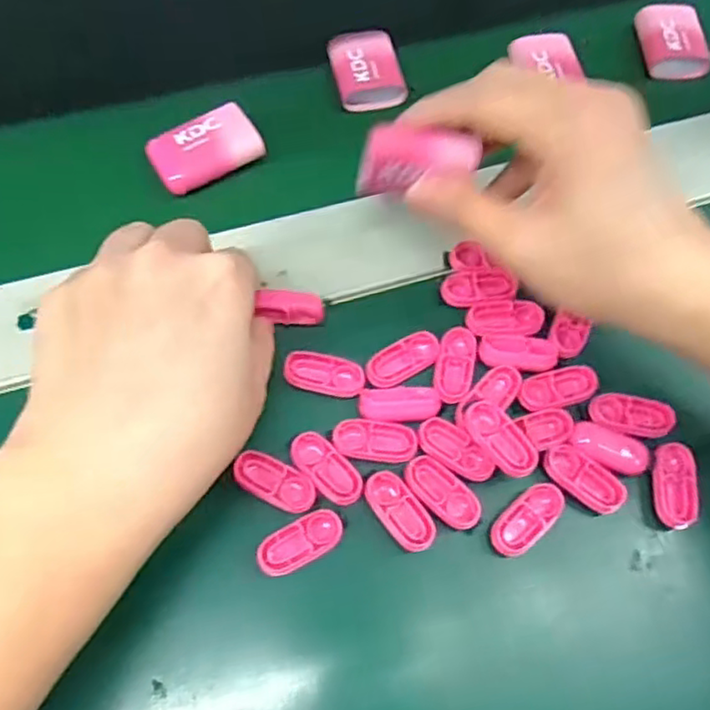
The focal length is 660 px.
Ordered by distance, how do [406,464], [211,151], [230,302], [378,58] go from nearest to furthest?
[230,302] → [406,464] → [211,151] → [378,58]

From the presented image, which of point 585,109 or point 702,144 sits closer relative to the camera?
point 585,109

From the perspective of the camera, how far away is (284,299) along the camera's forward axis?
282 millimetres

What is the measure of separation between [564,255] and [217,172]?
0.18 meters

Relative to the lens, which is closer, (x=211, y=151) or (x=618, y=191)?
(x=618, y=191)

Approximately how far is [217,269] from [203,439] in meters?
0.06

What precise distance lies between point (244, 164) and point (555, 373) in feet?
0.59

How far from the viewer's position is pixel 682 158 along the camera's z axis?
36.8 cm

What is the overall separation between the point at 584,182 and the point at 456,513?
132 mm

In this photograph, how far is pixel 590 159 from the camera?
0.22 m

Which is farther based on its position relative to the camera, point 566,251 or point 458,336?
point 458,336

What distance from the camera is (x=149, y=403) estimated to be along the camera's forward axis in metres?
0.20

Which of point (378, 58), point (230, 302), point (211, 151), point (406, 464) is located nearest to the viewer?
point (230, 302)

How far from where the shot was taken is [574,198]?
225 millimetres

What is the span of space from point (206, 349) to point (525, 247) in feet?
0.39

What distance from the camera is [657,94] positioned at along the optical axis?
48.5 cm

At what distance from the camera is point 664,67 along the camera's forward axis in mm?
374

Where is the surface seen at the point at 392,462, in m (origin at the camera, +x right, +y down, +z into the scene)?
(0.015, 0.044, 0.268)

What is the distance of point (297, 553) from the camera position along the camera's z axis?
25.3 centimetres

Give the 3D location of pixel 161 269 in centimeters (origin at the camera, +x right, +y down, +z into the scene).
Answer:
(-6.1, -2.7, 20.8)

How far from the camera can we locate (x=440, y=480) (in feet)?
0.87

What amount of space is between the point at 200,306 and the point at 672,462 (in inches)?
7.93

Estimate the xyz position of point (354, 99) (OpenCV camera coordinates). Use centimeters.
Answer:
(0.0, -13.6, 35.2)
